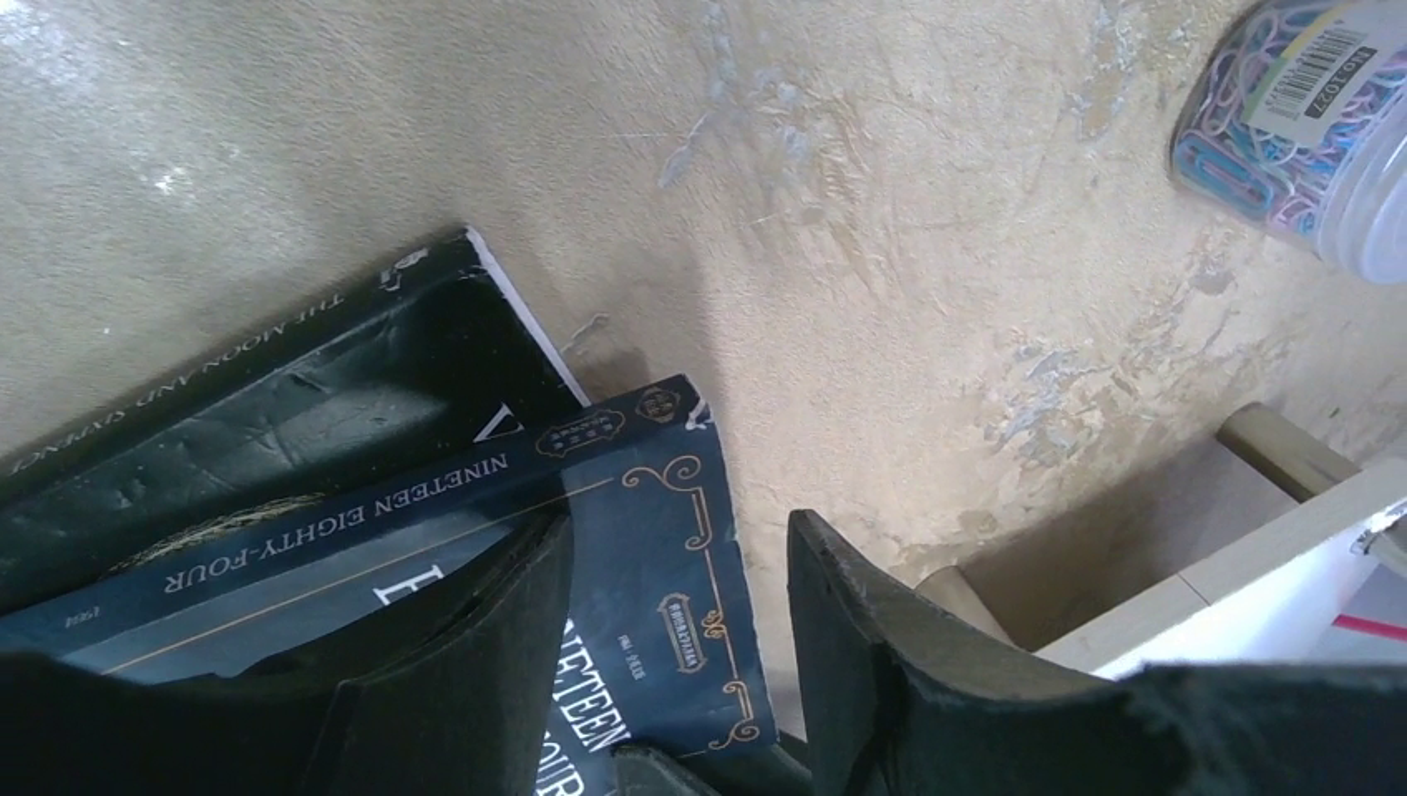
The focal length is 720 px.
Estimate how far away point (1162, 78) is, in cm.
17.9
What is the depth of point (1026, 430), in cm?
25.8
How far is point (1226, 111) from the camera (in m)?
0.179
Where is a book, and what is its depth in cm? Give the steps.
Position in the image: (407, 368)
Endpoints: (235, 343), (293, 505)
Apparent size = sqrt((293 - 235)^2 + (505 - 343)^2) = 172 px
Real size ≈ 3.3 cm
Distance = focal length * real size / apparent size = 720 * 3.3 / 172 = 13.8 cm
